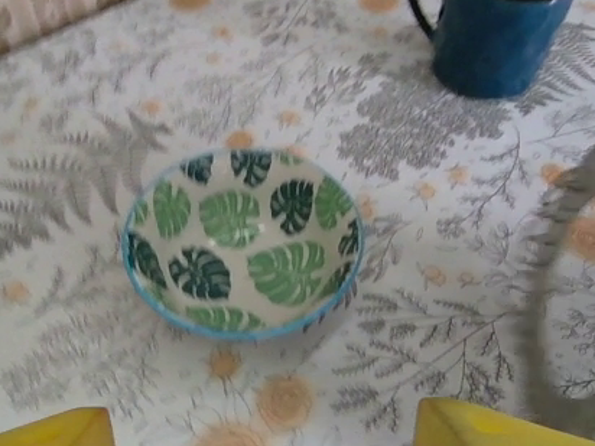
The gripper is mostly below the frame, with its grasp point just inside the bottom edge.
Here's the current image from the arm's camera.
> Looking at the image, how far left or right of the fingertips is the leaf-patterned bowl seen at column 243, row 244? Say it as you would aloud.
Left nine millimetres.
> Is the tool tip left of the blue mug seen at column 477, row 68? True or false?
True.
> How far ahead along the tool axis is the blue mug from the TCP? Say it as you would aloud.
Three hundred fifty-nine millimetres.
